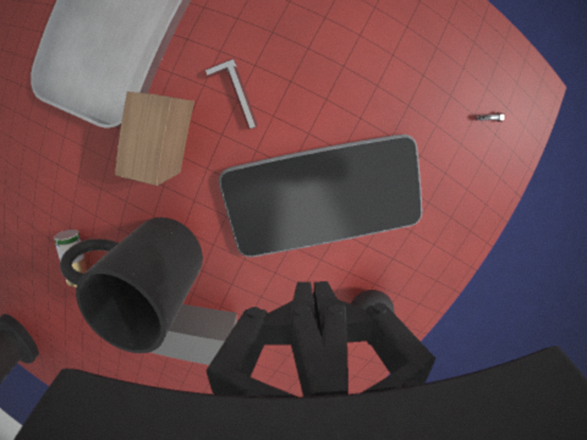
Input: If you measured straight from the block near column 152, row 137 to the battery near column 65, row 243 with a ruler, what would you get? Tell me briefly.
Output: approx 14.6 cm
Input: What's the z-distance of the block near column 152, row 137 from the camera? Tell me briefly.
Output: About 15.7 cm.
Input: what depth is the tray near column 102, row 54 at
Tell me briefly.
Output: I'd estimate 17.0 cm.
Input: From where the camera stands, is the mug near column 146, row 265 or the bolt near column 495, row 116 closer? Tell me briefly.
Output: Pretty sure it's the mug.
Input: Any idea how far point column 358, row 130 is from the bolt near column 495, row 116? Tell me briefly.
Output: Estimated: 12.3 cm.
